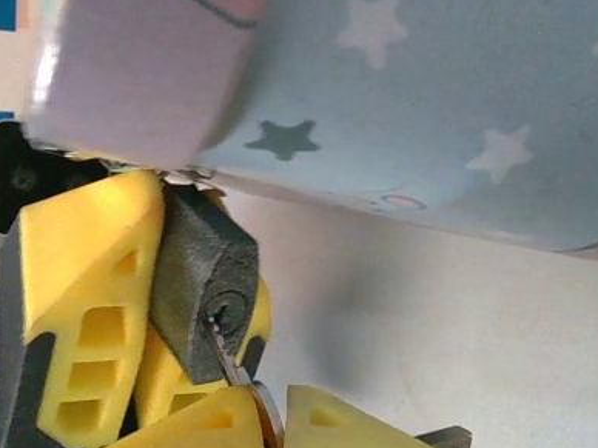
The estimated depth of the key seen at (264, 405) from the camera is 8.5 cm.
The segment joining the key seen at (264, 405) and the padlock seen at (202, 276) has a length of 3.8 cm.
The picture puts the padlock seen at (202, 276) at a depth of 11.7 cm.
